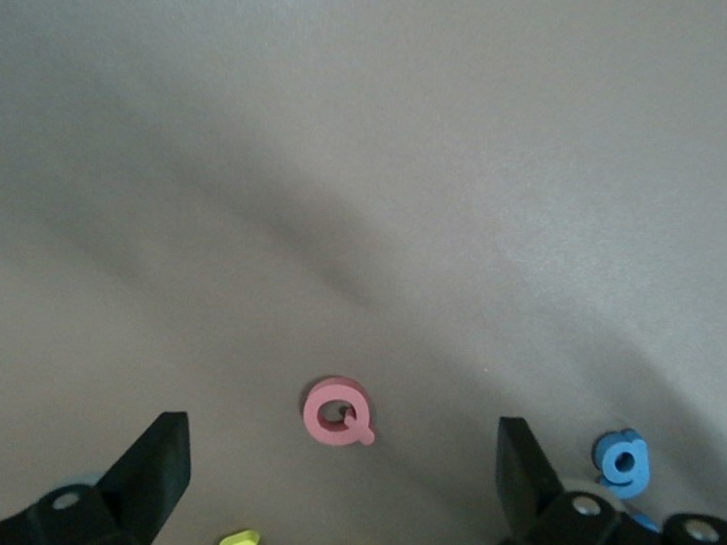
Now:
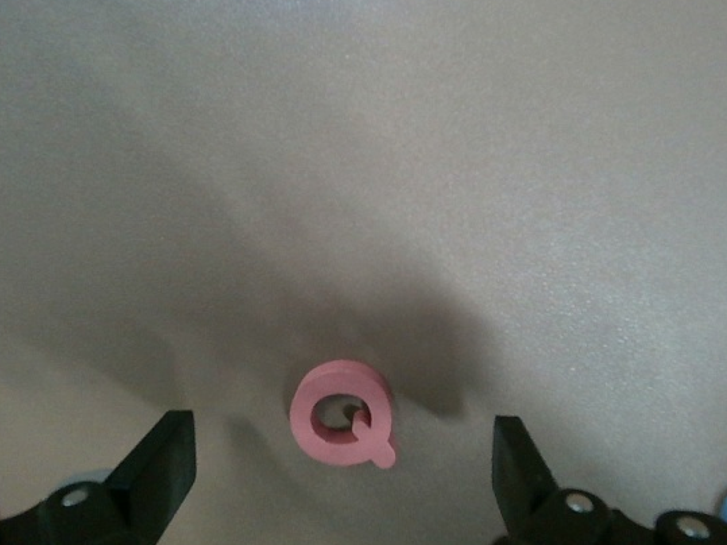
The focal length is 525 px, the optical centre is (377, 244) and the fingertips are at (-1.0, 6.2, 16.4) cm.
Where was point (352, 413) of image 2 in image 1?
[344, 411]
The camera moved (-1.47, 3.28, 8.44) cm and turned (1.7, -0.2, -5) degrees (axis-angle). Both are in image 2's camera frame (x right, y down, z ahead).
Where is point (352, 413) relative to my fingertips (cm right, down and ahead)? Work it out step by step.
Match in image 1: (344, 411)
Lens distortion: small
With the camera's turn undone = (344, 411) rotated by (-1.7, 0.2, 5) degrees = (330, 425)
Disparity in x = 330 − 352 = -22 px
Pixels from centre = 330 − 377 = -47 px
Depth = (focal length × move right − pixels from centre × move ahead) ÷ disparity = (525 × (-1.47) − (-47) × 8.44) ÷ (-22) = (-771.75 − (-396.68)) ÷ (-22) = -375.07 ÷ (-22) = 17.0 cm
Right of the camera = (x − centre x) × depth ÷ focal length = (352 − 377) × 17.0 ÷ 525 = -0.8 cm
Down from the camera = (y − centre y) × depth ÷ focal length = (413 − 244) × 17.0 ÷ 525 = 5.5 cm
Offset = (right, down, depth) − fingertips = (-0.8, 5.5, 17.0) − (-1.0, 6.2, 16.4) = (0.2, -0.7, 0.6) cm
Would the fingertips close on that exact spot? maybe
